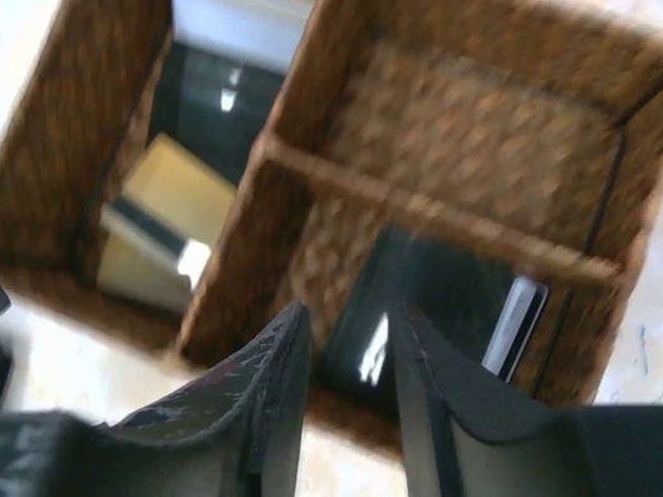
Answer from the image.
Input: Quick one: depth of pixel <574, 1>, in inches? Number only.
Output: 11.1
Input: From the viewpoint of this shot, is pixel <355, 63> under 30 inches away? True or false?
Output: true
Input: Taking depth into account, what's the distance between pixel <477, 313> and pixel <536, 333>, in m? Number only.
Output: 0.032
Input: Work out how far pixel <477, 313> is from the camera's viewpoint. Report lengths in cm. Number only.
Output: 26.6
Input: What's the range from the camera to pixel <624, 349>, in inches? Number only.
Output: 10.3
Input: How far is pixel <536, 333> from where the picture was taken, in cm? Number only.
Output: 26.6
